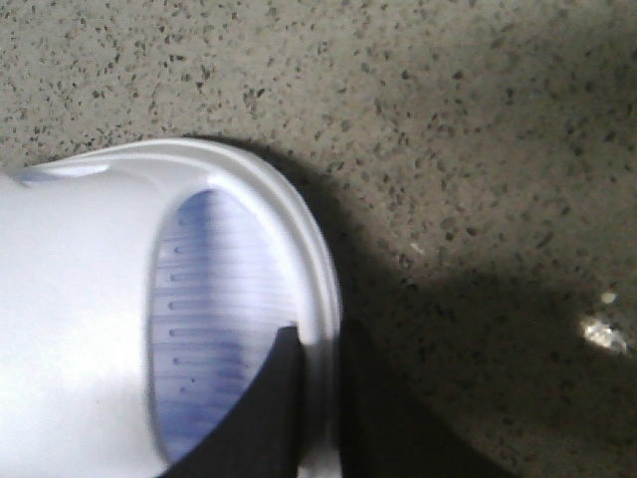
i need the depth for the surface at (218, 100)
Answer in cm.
15.8
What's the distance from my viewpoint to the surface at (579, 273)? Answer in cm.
11.9
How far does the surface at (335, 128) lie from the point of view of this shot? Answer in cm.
14.3
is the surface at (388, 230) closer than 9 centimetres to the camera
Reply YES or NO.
NO
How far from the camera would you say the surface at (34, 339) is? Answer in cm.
13.3
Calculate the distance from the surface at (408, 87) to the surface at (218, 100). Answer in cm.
6.2
